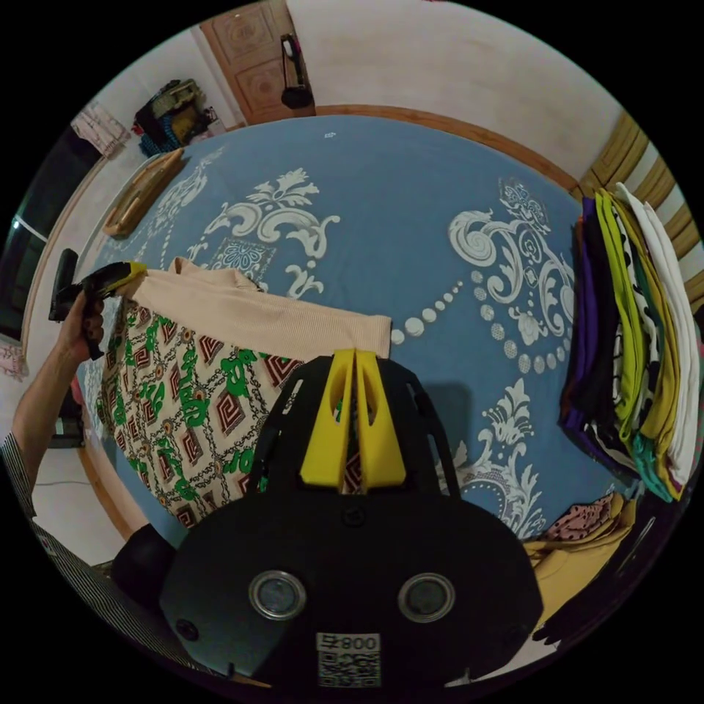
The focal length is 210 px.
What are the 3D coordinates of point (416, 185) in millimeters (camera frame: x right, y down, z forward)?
(120, -337, 308)

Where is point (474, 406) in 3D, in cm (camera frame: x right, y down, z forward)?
(15.9, 6.3, 24.1)

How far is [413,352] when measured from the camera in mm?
262

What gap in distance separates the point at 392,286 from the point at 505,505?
14.68 inches

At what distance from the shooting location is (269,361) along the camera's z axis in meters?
0.26

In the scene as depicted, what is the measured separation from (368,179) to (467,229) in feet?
0.71

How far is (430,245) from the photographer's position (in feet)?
0.94

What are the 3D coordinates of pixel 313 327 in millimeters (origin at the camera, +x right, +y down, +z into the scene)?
(-55, -41, 267)

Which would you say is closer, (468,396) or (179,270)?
(468,396)

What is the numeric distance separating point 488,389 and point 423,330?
122mm

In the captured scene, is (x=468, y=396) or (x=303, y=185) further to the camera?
(x=303, y=185)

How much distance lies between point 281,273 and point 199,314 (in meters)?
0.17

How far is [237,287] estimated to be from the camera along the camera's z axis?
285 mm

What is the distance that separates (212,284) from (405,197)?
386 mm

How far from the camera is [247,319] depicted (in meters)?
0.27

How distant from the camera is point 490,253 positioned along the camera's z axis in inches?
10.73

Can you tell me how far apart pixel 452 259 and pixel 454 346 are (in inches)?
5.48

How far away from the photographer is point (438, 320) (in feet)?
0.87

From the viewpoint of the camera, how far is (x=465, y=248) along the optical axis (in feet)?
0.91

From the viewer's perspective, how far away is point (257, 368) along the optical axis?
26.3 cm
